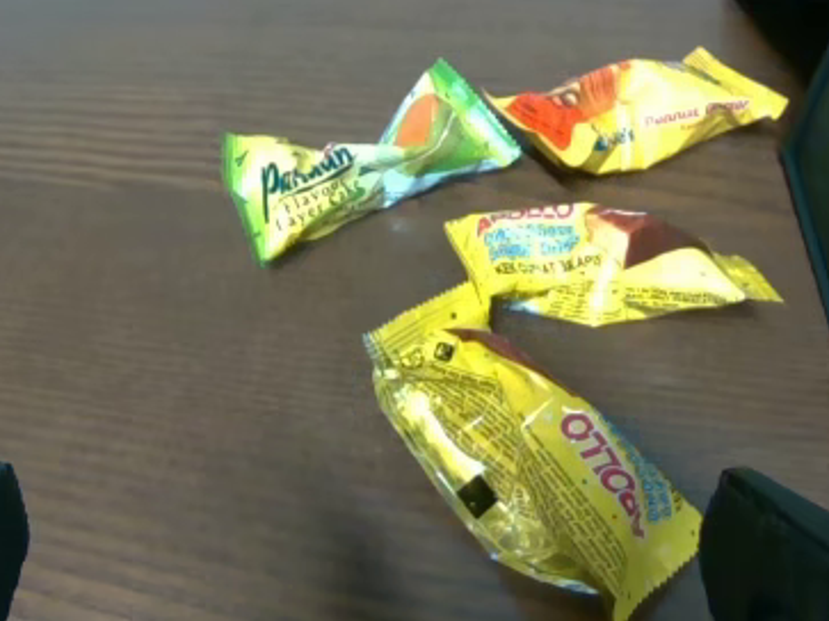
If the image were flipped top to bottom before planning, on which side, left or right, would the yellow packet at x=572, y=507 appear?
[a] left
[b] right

[b] right

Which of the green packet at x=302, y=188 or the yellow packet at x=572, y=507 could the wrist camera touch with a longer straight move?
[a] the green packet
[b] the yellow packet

[a] the green packet

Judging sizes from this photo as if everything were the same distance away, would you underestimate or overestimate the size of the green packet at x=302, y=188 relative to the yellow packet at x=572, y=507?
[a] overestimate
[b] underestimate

[b] underestimate

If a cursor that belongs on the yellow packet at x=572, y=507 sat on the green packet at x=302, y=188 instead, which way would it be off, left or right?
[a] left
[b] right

[a] left

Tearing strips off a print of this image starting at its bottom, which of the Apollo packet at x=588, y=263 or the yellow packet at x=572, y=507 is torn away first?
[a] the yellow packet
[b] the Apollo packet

[a] the yellow packet

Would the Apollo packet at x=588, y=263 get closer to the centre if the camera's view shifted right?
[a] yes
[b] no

[a] yes

